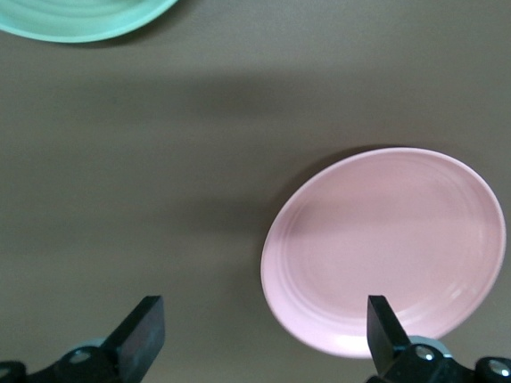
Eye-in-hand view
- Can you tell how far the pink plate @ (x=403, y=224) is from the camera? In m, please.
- 0.287 m.
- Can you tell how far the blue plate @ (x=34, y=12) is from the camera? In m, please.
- 0.203 m.
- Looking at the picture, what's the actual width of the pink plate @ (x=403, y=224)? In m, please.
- 0.195 m.
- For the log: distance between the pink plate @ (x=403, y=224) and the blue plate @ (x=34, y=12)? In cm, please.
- 29.5 cm.
